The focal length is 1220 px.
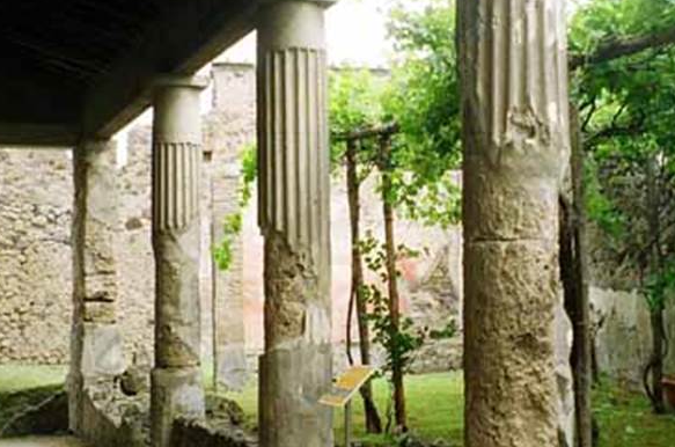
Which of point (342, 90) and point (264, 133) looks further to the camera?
point (342, 90)

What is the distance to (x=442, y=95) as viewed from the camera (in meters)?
9.20

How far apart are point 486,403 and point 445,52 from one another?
5.15m

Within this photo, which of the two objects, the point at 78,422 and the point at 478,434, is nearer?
the point at 478,434

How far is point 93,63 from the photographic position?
13.2 metres

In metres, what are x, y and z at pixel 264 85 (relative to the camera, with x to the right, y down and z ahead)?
(-0.45, -0.87, 7.65)

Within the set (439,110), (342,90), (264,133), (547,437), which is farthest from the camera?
(342,90)

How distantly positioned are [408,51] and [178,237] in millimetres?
2735

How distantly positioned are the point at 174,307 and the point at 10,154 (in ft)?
35.9

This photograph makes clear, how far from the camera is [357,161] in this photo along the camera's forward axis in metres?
12.3

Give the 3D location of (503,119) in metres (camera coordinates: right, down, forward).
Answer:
(0.62, -0.39, 4.53)

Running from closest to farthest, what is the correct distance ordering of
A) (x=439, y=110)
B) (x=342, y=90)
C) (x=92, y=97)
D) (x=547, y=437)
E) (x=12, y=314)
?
(x=547, y=437)
(x=439, y=110)
(x=342, y=90)
(x=92, y=97)
(x=12, y=314)

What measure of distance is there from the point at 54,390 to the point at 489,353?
11422mm

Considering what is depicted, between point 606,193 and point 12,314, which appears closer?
point 606,193

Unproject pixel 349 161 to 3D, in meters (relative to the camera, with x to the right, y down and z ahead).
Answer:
(0.11, -0.59, 11.67)

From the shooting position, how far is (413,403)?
51.2 feet

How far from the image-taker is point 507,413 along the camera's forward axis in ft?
14.8

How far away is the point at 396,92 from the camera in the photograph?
10797 millimetres

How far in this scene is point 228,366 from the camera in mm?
19352

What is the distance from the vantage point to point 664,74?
27.4 feet

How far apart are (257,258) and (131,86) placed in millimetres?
8759

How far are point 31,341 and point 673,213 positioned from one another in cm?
1096

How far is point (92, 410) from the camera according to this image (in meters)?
13.6
